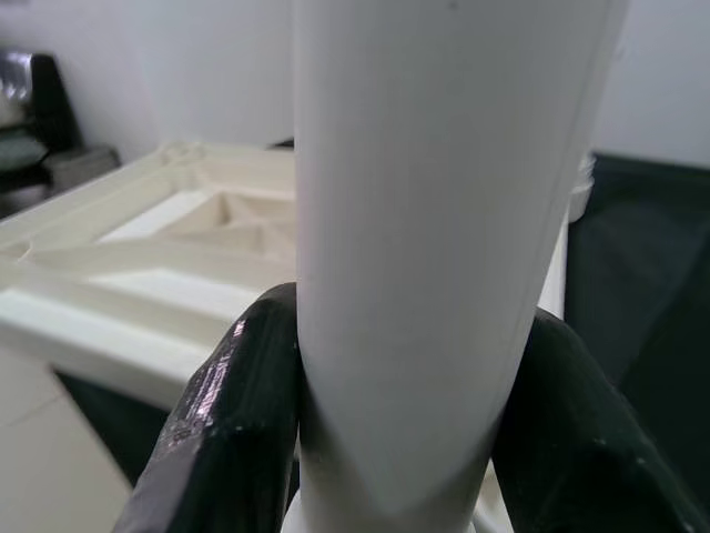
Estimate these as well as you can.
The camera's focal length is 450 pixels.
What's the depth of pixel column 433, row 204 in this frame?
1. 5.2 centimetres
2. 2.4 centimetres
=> 1.
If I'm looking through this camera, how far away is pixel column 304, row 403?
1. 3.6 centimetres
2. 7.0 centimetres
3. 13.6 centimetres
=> 2.
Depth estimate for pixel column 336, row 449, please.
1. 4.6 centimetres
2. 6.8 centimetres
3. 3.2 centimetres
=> 2.
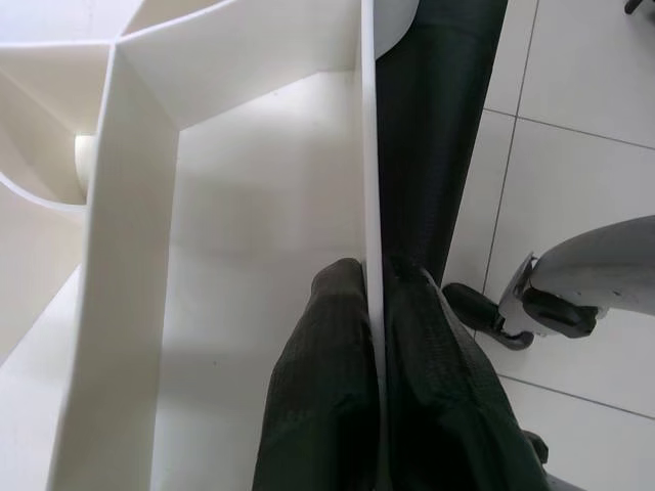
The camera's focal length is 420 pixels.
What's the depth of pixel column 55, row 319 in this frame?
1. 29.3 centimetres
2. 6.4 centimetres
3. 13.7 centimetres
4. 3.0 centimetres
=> 3.
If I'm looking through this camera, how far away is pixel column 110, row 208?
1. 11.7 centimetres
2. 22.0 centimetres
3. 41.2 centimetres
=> 1.
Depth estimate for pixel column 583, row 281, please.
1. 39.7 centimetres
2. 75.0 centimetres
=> 1.
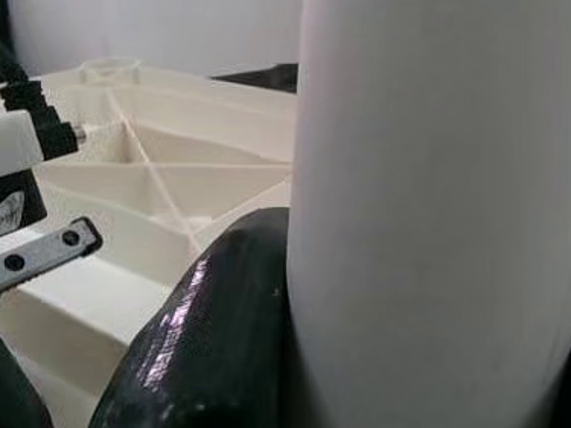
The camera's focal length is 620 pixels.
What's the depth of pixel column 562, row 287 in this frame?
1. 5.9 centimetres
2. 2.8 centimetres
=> 1.
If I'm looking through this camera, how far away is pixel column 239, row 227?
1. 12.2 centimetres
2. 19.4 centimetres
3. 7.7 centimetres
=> 3.
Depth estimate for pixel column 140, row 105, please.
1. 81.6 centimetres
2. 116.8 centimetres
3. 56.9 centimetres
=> 3.
